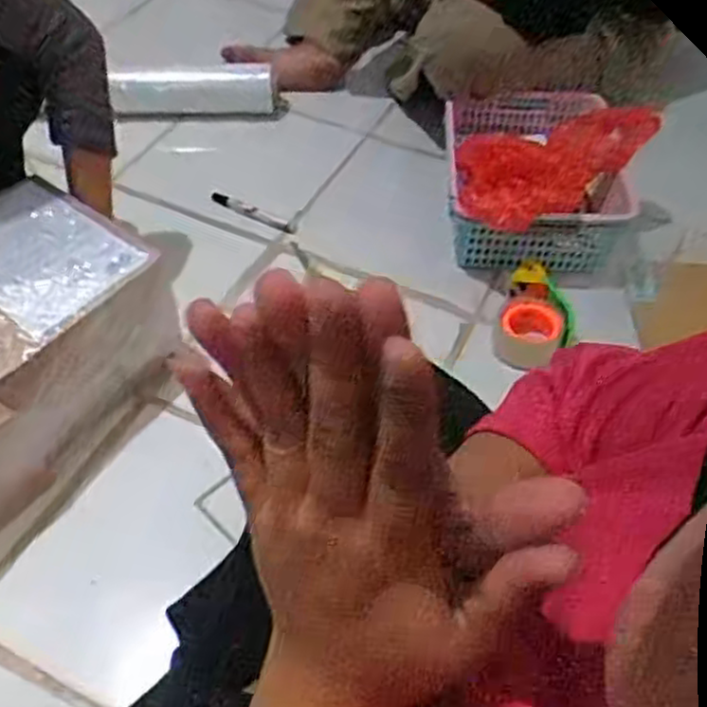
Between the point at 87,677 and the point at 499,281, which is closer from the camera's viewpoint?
the point at 87,677

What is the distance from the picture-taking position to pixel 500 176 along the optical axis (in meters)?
0.955

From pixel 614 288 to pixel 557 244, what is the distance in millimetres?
101

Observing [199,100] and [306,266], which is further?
[199,100]

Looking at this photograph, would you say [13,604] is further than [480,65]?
No

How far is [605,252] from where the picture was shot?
101.2 centimetres

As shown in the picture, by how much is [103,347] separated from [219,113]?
61.0cm

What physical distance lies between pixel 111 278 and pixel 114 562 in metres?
0.298

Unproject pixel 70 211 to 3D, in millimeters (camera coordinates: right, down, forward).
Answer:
(-325, -163, 842)

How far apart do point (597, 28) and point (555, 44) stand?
80mm

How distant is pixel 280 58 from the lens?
1.323m

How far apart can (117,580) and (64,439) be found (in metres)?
0.167

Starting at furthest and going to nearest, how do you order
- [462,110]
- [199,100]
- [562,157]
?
[199,100] > [462,110] > [562,157]

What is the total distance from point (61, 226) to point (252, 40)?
1.036m

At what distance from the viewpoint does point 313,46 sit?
1332 mm

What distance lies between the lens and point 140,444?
77.4 centimetres

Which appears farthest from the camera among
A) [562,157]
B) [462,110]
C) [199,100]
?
[199,100]

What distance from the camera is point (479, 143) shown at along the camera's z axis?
3.325 feet

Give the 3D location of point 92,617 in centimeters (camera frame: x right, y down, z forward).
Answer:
(-26.0, 26.2, 72.8)

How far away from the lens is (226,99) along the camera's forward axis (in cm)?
123.8

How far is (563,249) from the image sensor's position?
1.008 meters

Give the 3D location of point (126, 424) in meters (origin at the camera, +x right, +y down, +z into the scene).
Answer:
(-0.270, 0.084, 0.870)

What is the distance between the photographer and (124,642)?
2.381 ft
